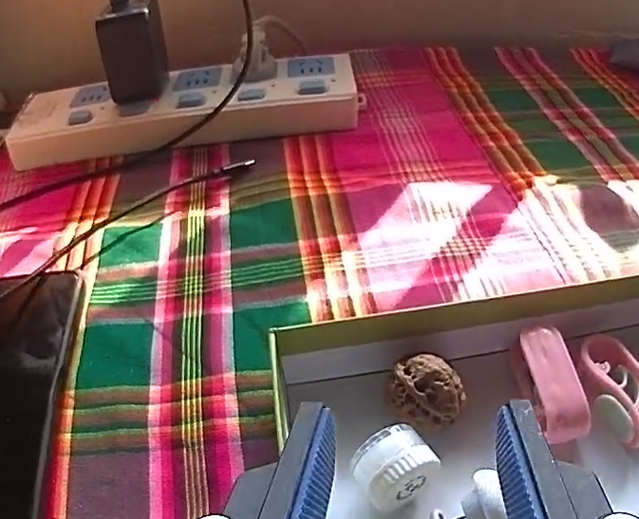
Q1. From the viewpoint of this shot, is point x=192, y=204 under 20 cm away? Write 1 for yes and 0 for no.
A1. 0

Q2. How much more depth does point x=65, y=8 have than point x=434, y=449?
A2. ~24.9 cm

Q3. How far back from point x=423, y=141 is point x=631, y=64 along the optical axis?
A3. ~7.4 cm

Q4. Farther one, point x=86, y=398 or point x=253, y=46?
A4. point x=253, y=46

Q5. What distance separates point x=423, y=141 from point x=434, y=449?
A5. ~22.2 cm

